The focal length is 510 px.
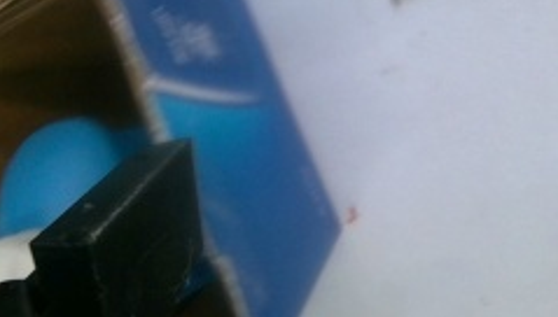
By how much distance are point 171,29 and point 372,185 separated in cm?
17.0

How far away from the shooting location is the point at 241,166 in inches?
8.45

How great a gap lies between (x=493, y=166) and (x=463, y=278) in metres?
0.076

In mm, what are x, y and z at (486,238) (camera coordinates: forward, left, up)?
(306, -131, -51)

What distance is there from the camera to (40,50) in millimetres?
233

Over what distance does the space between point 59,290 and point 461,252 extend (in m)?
0.282

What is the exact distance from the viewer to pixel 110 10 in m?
0.163

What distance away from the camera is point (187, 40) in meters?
0.207

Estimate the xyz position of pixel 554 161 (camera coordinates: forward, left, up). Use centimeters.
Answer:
(28.7, -16.6, -0.2)

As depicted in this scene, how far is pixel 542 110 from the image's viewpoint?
28.3 centimetres

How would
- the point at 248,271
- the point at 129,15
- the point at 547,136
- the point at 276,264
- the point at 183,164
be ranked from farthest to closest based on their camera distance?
the point at 547,136 > the point at 276,264 > the point at 248,271 > the point at 129,15 > the point at 183,164

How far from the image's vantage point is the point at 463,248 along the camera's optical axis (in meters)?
0.310

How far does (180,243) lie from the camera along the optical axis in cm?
9.9

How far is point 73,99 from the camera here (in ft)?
0.931

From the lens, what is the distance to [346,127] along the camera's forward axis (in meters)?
0.314

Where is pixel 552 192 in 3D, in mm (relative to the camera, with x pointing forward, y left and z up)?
(290, -166, -21)

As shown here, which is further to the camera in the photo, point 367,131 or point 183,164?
point 367,131

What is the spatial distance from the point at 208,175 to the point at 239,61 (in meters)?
0.093

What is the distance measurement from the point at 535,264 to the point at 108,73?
0.944 feet

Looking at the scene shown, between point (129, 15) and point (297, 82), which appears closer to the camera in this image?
point (129, 15)

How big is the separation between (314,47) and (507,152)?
0.441 ft

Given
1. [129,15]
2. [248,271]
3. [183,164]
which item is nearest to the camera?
[183,164]
